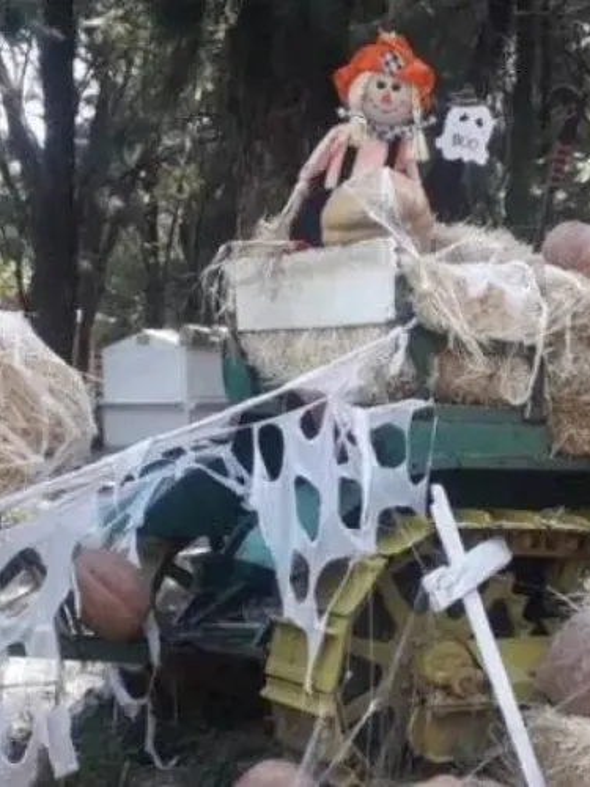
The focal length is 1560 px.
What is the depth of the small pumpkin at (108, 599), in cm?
599.6
